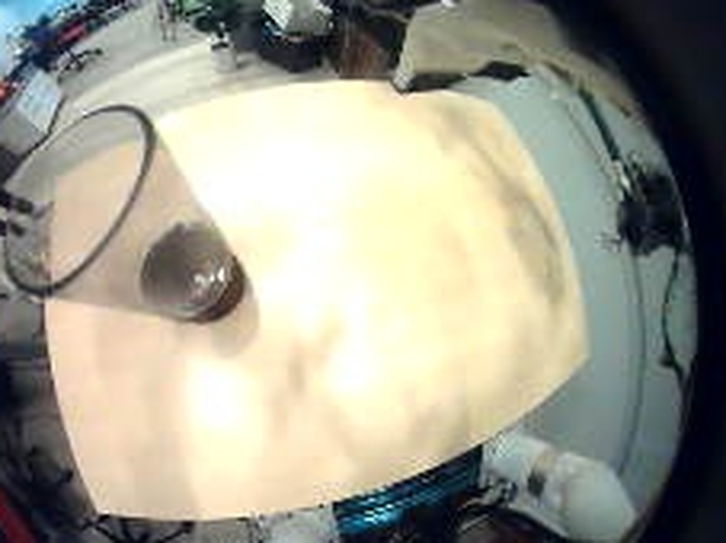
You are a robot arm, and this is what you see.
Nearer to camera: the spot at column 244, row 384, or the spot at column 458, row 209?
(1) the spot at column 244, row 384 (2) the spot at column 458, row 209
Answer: 1
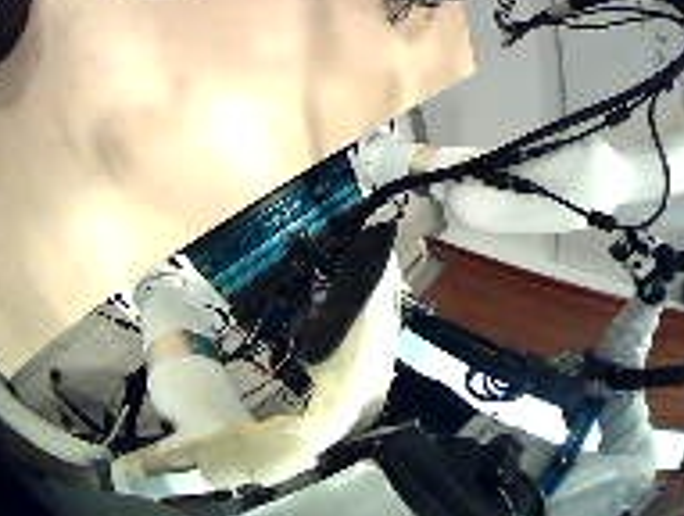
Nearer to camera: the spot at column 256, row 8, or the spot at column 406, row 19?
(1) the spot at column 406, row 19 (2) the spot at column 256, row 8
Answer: 2
